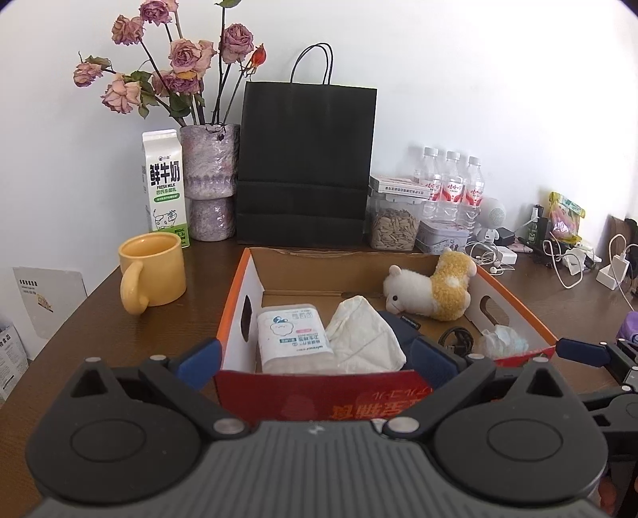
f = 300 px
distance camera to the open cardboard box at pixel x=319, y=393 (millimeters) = 200
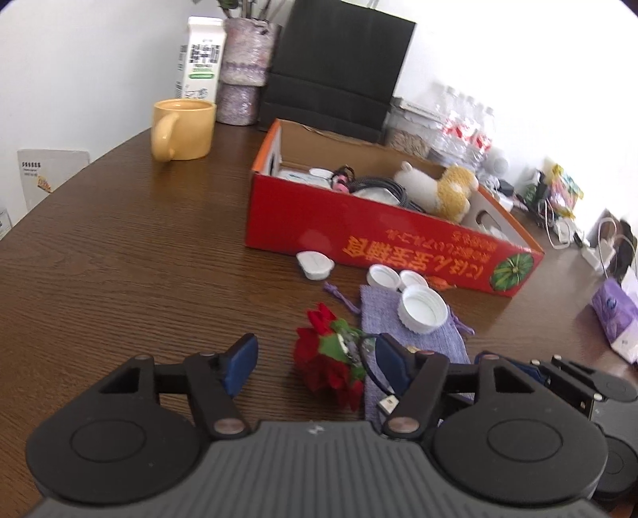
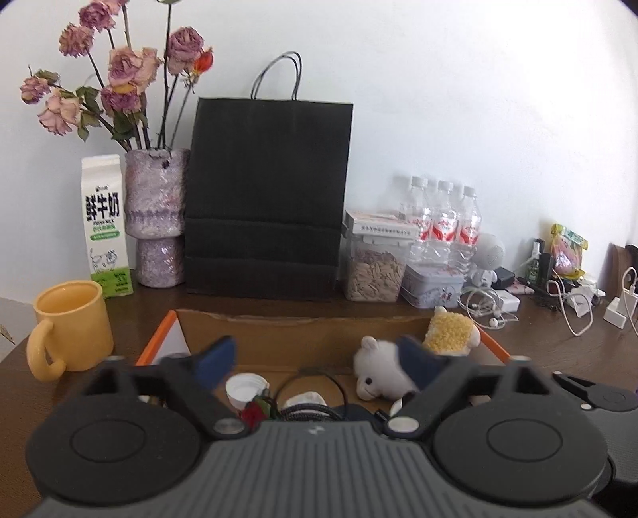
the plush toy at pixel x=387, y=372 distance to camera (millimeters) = 264
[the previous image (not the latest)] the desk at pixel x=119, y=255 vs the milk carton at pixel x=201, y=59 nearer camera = desk
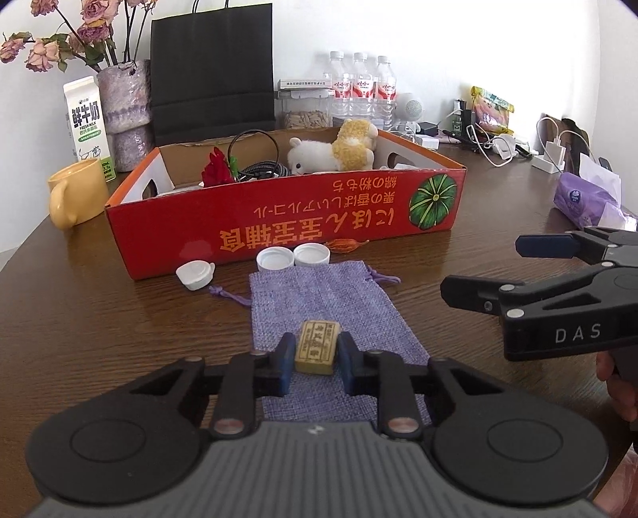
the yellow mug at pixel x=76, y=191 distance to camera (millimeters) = 300
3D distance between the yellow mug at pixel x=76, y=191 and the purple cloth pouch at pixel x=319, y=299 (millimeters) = 368
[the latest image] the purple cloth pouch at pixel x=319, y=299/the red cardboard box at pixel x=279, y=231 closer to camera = purple cloth pouch
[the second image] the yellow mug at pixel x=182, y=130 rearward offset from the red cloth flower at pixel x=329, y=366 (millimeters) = 196
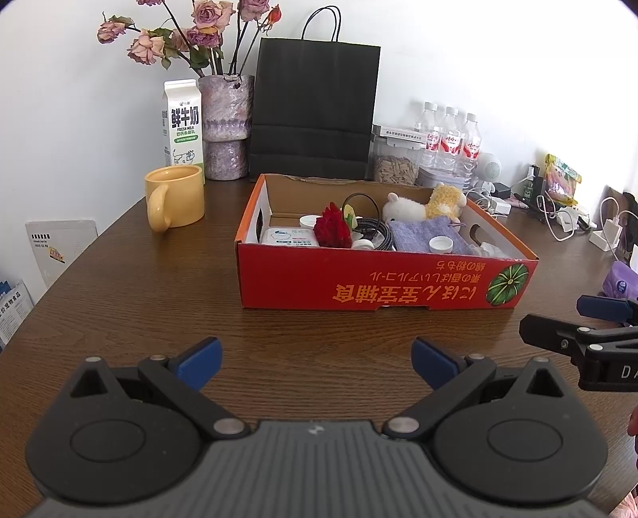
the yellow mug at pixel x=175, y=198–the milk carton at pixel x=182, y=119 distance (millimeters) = 227
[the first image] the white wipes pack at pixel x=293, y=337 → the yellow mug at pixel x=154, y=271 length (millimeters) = 214
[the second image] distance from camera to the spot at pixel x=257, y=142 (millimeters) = 508
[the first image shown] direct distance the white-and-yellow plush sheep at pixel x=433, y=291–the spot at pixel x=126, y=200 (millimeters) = 726
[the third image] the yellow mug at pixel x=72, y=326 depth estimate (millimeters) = 226
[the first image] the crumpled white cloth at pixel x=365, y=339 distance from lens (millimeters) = 293
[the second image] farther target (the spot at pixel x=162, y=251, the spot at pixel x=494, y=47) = spot at pixel x=494, y=47
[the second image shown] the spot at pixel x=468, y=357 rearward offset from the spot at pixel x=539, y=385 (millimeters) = 153
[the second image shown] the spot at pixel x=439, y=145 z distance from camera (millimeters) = 651
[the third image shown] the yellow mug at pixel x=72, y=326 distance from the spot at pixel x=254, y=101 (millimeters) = 401
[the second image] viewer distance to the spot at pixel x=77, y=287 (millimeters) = 172
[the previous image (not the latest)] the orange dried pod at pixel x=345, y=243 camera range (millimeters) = 253
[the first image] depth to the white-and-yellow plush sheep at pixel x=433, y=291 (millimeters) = 362
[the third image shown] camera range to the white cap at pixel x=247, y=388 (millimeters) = 260
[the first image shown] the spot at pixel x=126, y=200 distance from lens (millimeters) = 640
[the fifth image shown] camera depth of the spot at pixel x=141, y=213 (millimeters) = 453
